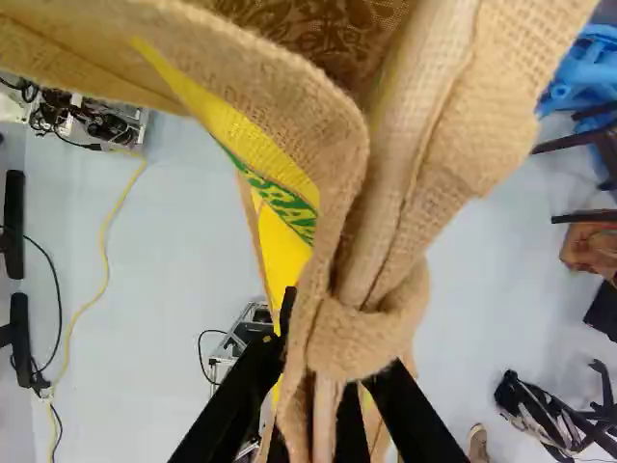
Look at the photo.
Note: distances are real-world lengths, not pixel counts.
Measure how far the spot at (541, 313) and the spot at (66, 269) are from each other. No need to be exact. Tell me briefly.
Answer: Straight line: 2.6 meters.
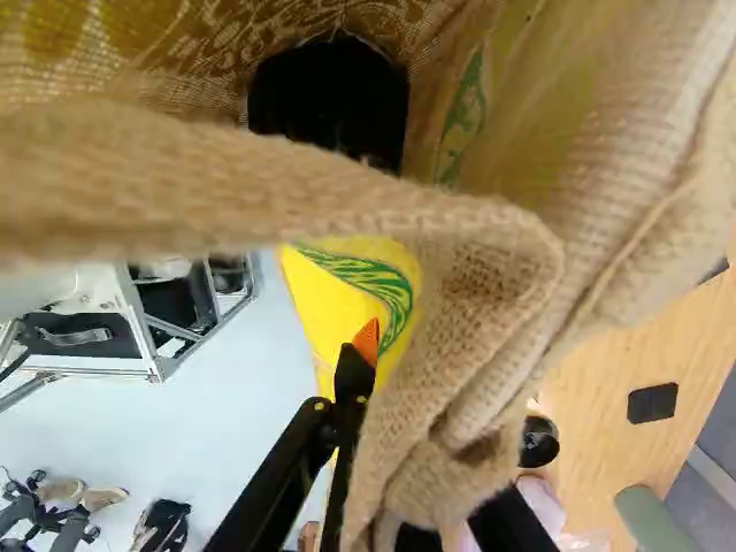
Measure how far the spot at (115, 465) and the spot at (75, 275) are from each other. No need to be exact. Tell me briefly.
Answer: Straight line: 1.6 meters.
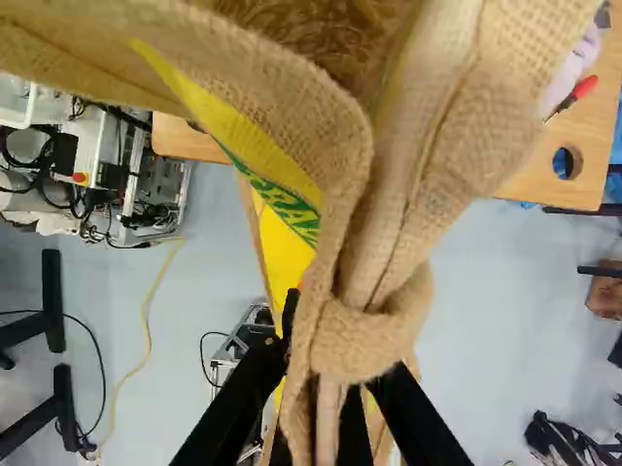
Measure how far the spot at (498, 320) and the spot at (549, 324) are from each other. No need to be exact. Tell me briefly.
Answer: Straight line: 0.3 meters.
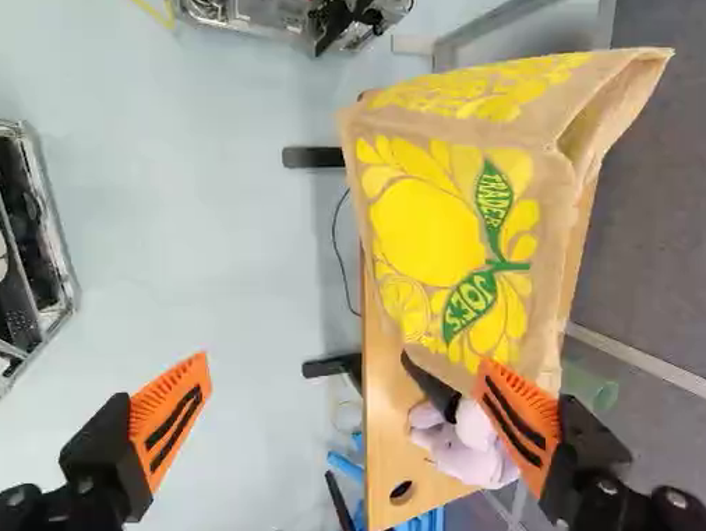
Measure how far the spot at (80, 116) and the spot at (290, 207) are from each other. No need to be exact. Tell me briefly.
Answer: Straight line: 0.6 meters.
